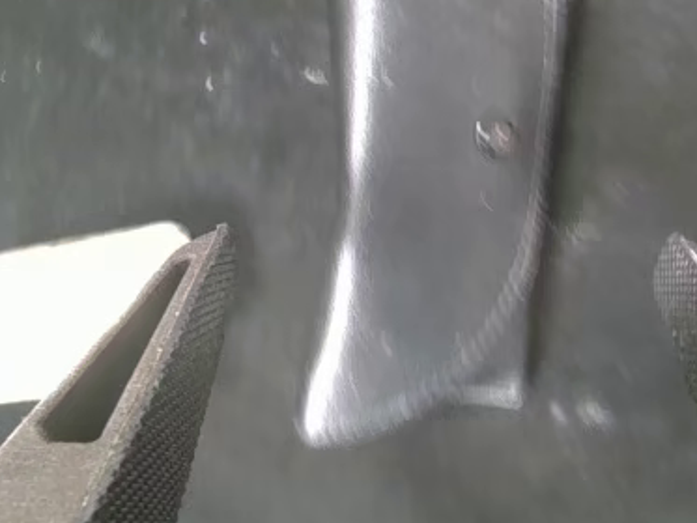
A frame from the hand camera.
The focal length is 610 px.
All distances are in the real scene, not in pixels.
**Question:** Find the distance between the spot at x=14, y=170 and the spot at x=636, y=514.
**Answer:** Somewhere around 25.0 centimeters.

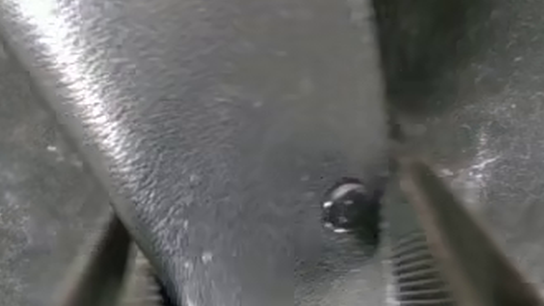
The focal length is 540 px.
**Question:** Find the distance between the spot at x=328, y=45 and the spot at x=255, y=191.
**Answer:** Somewhere around 2.5 centimeters.

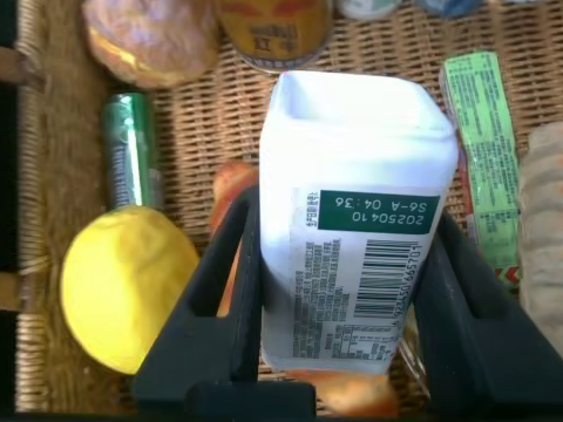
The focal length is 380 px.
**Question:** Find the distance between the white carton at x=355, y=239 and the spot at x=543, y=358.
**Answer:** Somewhere around 4.8 centimeters.

